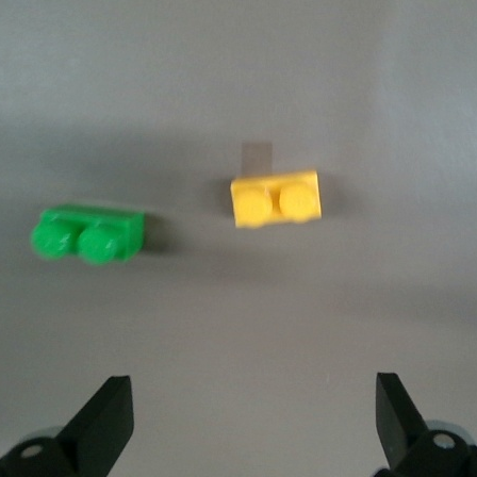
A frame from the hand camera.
### Ignore everything else; how wide is the block at x=286, y=197, in cm?
3.6 cm

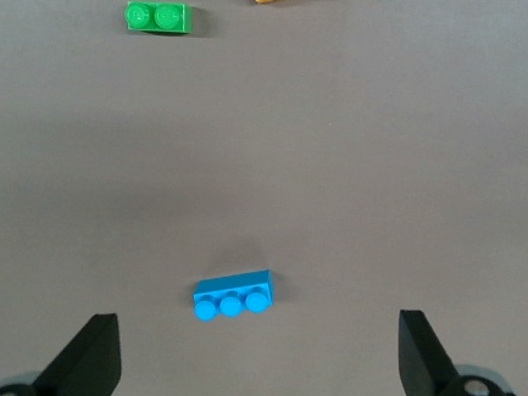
### Ignore everything else; how wide is the green brick at x=150, y=17, in cm?
3.2 cm

